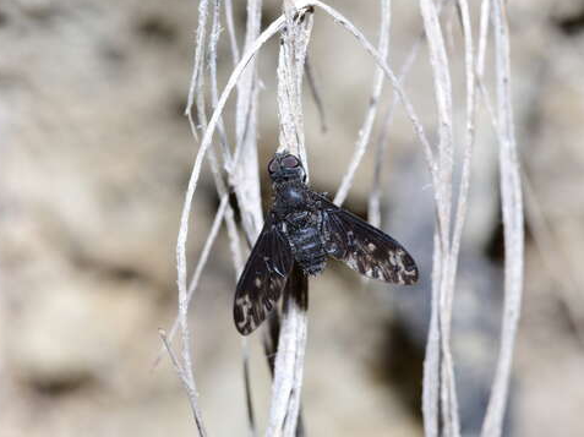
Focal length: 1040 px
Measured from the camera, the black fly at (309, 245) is 10.6 cm away.
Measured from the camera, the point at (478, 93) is 9.7 cm away.
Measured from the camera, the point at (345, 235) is 11.1 cm away.
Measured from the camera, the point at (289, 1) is 8.8 cm away.
